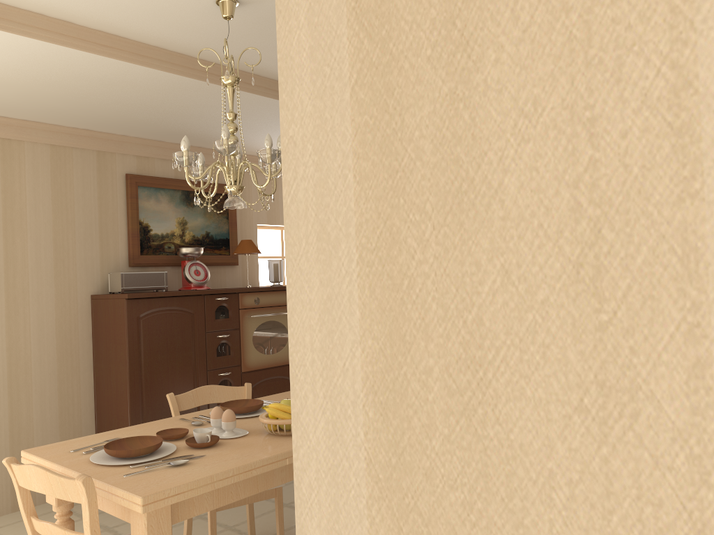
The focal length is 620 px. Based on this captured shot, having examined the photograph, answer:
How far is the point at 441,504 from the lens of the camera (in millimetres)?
269

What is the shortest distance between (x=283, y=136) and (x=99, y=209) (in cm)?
445

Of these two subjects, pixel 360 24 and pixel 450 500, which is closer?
pixel 450 500

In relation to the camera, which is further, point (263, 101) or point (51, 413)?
point (51, 413)

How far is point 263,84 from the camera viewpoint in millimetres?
3671

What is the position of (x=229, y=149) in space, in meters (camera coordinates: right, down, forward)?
(-0.50, -0.46, 2.42)

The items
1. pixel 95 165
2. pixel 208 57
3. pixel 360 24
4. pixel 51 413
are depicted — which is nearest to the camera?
pixel 360 24

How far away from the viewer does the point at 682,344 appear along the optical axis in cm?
20

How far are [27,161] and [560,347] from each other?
176 inches

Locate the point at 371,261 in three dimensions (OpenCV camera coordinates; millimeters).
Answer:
(7, -3, 292)

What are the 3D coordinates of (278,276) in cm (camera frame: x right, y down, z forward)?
(-64, 8, 506)

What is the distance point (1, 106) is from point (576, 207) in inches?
165

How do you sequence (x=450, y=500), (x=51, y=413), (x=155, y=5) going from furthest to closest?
1. (x=51, y=413)
2. (x=155, y=5)
3. (x=450, y=500)

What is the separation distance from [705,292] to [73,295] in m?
4.53

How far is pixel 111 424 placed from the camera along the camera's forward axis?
4145mm

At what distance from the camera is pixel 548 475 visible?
0.24 m

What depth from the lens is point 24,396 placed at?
156 inches

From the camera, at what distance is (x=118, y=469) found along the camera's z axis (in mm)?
2094

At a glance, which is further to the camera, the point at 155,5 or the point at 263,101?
the point at 263,101

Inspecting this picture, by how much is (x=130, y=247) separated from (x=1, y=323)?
0.99 meters

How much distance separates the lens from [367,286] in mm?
295

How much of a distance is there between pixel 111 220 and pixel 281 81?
4.48 m

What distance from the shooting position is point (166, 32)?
116 inches
